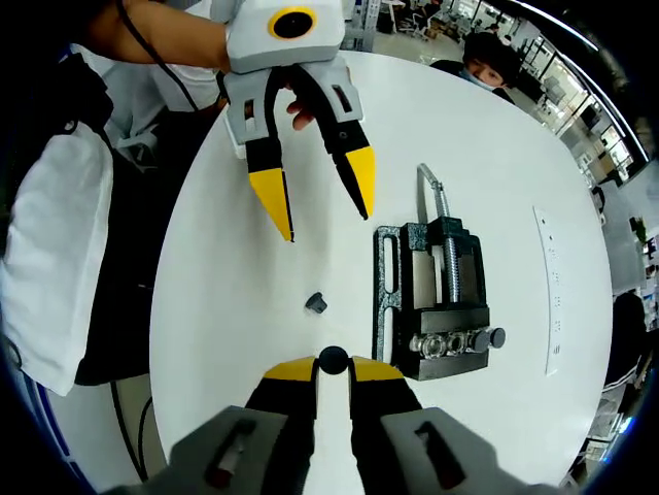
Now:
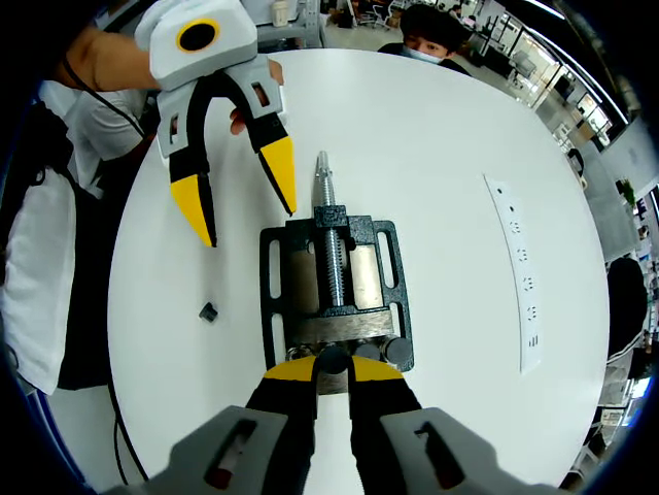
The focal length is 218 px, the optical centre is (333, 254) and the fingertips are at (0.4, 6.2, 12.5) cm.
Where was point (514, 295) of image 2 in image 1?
[547, 309]
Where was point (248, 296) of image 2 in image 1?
[361, 289]
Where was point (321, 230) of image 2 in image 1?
[443, 237]
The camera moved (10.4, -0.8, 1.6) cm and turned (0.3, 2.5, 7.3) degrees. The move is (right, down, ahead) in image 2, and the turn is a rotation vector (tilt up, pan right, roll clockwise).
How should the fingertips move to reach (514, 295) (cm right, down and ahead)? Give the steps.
Match in image 1: (547, 309)
Lens distortion: too large to triangulate
Depth ≈ 21.0 cm
Right of the camera ≈ 23.9 cm
Down from the camera ≈ 5.4 cm
From the fingertips = (right, down, depth) − fingertips = (23.9, 5.4, 21.0) − (0.4, 6.2, 12.5) = (23.5, -0.8, 8.5) cm
Is that point where the fingertips would close? no
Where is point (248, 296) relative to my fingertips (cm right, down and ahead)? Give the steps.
Match in image 1: (361, 289)
Lens distortion: small
Without the rotation = (361, 289) rotated by (-0.3, -2.5, -7.3) degrees = (356, 287)
Disparity in x = 356 − 248 = 108 px
Pixels from centre = 356 − 333 = 23 px
Depth = (focal length × move right − pixels from centre × move ahead) / disparity = (218 × 10.4 − 23 × 1.6) / 108 = (2267.2 − 36.8) / 108 = 2230.4 / 108 = 20.7 cm
Right of the camera ≈ -8.5 cm
Down from the camera ≈ 4.2 cm
From the fingertips = (right, down, depth) − fingertips = (-8.5, 4.2, 20.7) − (0.4, 6.2, 12.5) = (-8.9, -2.0, 8.2) cm
Is that point where the fingertips would close? no
